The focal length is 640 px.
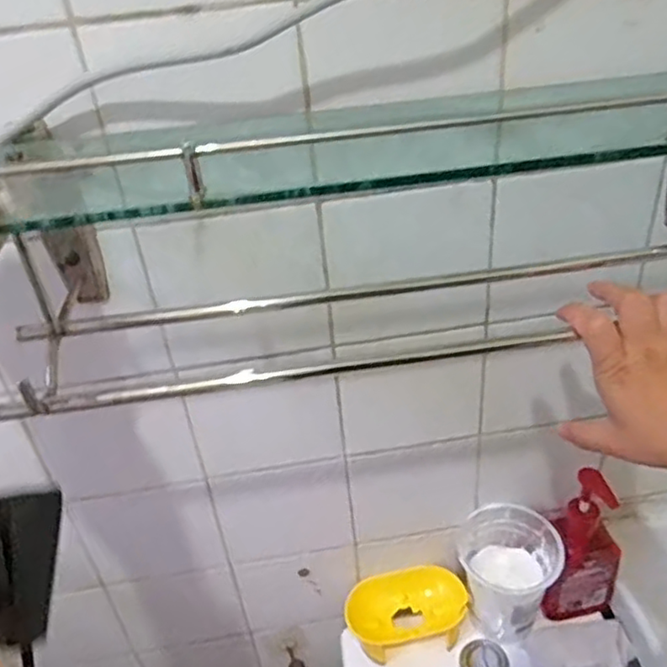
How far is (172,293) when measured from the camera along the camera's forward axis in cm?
57.2

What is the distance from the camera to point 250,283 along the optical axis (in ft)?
1.913

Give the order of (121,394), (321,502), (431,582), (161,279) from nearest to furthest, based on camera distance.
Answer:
(121,394) → (161,279) → (321,502) → (431,582)

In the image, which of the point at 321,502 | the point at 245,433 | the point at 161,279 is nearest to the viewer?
the point at 161,279

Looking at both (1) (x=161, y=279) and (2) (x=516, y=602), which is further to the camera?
(2) (x=516, y=602)

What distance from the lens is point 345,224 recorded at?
54.8 cm

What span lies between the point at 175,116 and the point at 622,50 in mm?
358

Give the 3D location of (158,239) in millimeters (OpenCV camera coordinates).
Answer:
(-148, -80, 544)

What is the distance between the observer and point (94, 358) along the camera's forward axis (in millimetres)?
619

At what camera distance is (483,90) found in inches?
19.96

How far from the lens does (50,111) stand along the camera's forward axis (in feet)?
1.534

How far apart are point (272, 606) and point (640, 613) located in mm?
467

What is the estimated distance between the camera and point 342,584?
856 mm

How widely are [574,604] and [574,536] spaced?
10.3 centimetres

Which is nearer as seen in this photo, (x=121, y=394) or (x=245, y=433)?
(x=121, y=394)

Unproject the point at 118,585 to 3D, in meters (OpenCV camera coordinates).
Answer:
(-0.266, 0.311, 0.804)

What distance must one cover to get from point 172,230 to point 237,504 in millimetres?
353

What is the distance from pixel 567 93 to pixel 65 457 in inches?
23.13

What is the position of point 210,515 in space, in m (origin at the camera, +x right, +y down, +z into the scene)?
(-0.142, 0.210, 0.751)

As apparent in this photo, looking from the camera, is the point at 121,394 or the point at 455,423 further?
the point at 455,423

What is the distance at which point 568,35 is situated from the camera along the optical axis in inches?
19.41

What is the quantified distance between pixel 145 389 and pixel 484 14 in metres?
0.368

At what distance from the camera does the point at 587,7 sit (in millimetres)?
481
